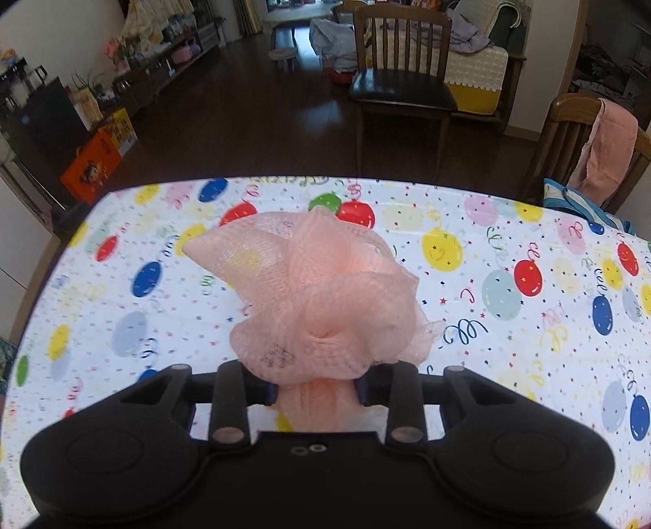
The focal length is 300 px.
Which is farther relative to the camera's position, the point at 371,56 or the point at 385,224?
the point at 371,56

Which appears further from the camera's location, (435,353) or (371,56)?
(371,56)

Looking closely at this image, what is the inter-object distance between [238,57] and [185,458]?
3.772m

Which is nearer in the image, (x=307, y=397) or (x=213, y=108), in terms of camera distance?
(x=307, y=397)

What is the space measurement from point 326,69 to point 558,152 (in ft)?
6.226

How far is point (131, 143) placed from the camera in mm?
1897

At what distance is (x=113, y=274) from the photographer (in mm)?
311

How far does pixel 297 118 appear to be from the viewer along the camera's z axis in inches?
68.22

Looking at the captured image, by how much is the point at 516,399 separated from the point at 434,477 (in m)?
0.038

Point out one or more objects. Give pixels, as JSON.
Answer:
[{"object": "peach mesh bath pouf", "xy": [322, 301]}]

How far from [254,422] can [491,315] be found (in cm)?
22.0

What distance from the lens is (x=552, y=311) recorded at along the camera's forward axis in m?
0.229

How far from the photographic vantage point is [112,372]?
0.810ft

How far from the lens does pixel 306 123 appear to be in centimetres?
169.0

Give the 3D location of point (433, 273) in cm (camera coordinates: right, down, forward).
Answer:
(10.5, -0.4, 26.5)

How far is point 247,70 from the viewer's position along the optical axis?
93.88 inches

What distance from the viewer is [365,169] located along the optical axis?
1.380 metres

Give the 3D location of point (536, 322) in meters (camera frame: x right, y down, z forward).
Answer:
(0.202, 0.041, 0.227)
